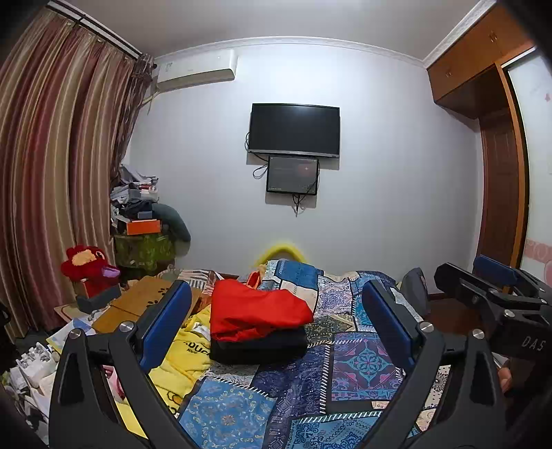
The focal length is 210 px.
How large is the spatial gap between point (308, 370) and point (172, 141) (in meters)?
1.960

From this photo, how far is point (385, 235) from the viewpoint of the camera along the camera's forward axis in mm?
1623

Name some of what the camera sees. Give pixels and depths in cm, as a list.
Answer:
- bed (362, 359): 42.1 cm
- folded red garment (255, 312): 44.8 cm

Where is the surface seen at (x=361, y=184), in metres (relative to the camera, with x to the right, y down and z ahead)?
(0.681, -0.304, 1.588)

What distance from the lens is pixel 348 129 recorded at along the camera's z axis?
153.6 centimetres

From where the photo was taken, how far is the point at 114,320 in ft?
1.724

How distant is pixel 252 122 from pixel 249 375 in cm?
161.2

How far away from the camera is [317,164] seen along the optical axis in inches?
60.39

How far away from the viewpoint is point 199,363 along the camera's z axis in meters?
0.411

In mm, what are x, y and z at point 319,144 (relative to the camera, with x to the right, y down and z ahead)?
(327, -594, 1512)

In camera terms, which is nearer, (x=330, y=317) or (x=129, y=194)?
(x=330, y=317)

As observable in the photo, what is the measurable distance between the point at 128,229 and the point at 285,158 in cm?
126.9

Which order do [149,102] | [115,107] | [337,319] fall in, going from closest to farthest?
[337,319] < [115,107] < [149,102]

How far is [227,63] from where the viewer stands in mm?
1405

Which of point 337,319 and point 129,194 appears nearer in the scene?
point 337,319

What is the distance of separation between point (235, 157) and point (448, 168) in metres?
1.983

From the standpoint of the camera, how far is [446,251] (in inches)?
62.18

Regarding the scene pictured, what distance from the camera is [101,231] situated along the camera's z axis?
4.033 ft
